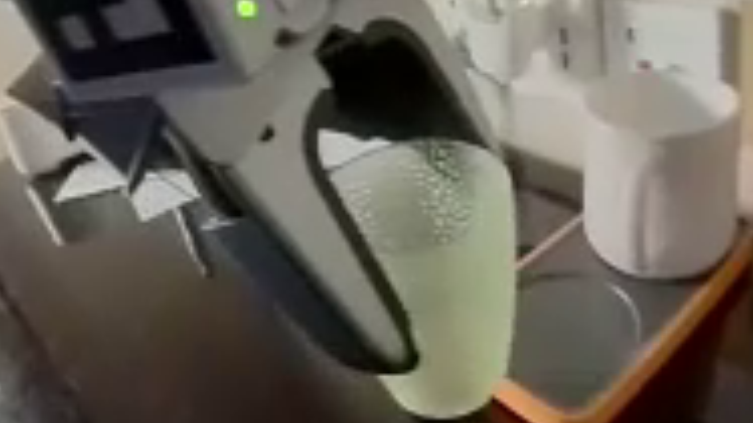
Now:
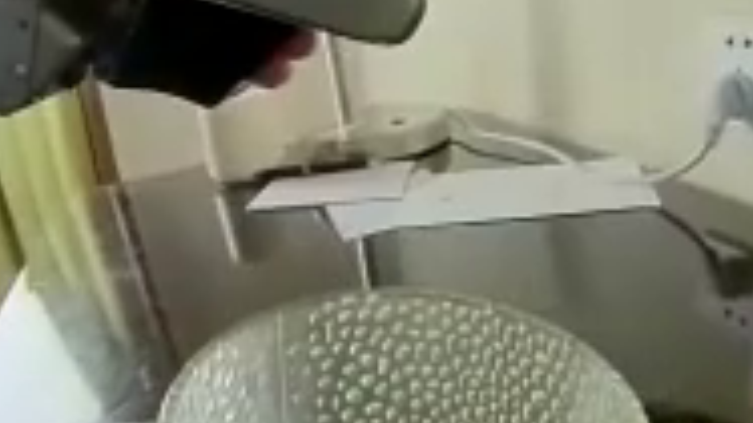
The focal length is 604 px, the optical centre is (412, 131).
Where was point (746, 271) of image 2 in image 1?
hidden
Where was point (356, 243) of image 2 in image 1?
[153, 223]
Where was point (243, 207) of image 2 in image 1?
[54, 197]
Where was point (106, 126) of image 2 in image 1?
out of view
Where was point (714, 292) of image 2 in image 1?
hidden
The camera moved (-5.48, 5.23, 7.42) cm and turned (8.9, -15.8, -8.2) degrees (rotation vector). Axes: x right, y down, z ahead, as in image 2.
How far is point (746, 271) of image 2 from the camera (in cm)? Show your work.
In image 1: hidden, so can't triangulate
Depth by eye ≈ 33.9 cm
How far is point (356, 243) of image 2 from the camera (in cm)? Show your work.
In image 1: (153, 223)
Lens distortion: too large to triangulate
Depth by eye ≈ 45.9 cm
